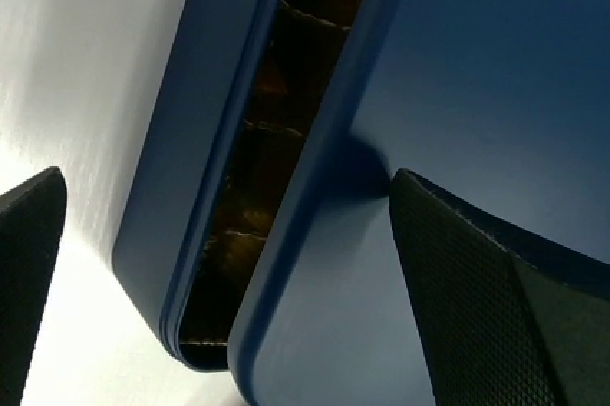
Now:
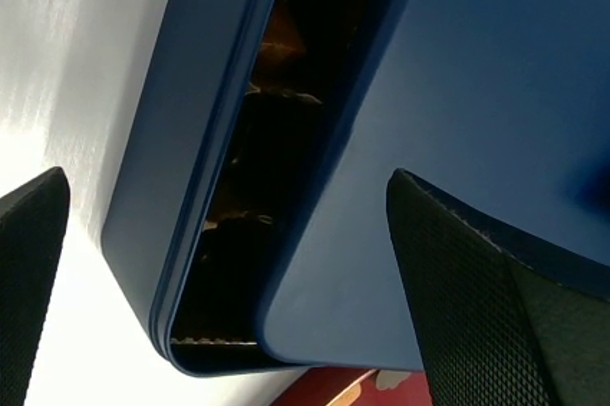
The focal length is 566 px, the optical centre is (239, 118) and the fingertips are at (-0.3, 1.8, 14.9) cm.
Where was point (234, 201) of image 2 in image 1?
[233, 221]
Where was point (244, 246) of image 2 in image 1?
[243, 259]
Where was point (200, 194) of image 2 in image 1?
[204, 212]
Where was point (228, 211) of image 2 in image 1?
[228, 228]
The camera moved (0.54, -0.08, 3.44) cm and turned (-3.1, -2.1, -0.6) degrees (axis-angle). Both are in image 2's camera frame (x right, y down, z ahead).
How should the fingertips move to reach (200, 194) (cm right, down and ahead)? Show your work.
Same point in image 1: (204, 212)
Lens distortion: small
Without the rotation = (204, 212) rotated by (3.1, 2.1, 0.6) degrees = (224, 180)
Parallax in x = 224 - 200 = 24 px
Pixels from centre = 224 - 239 = -15 px
Depth = (focal length * move right - pixels from centre * move ahead) / parallax = (566 * 0.54 - (-15) * 3.44) / 24 = (305.64 - (-51.6)) / 24 = 357.24 / 24 = 14.9 cm
Right of the camera = (x - centre x) * depth / focal length = (200 - 239) * 14.9 / 566 = -1.0 cm
Down from the camera = (y - centre y) * depth / focal length = (194 - 118) * 14.9 / 566 = 2.0 cm
From the fingertips = (right, down, depth) - fingertips = (-1.0, 2.0, 14.9) - (-0.3, 1.8, 14.9) = (-0.7, 0.2, 0.0) cm
Is that point where the fingertips would close? yes
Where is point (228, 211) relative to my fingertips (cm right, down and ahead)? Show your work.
Same point in image 1: (228, 228)
Lens distortion: small, but the point shifts too little to triangulate reliably
Depth by eye ~ 17.3 cm
Right of the camera = (x - centre x) * depth / focal length = (228 - 239) * 17.3 / 566 = -0.3 cm
Down from the camera = (y - centre y) * depth / focal length = (211 - 118) * 17.3 / 566 = 2.8 cm
From the fingertips = (right, down, depth) - fingertips = (-0.3, 2.8, 17.3) - (-0.3, 1.8, 14.9) = (0.0, 1.0, 2.4) cm
Is that point where the fingertips would close? no
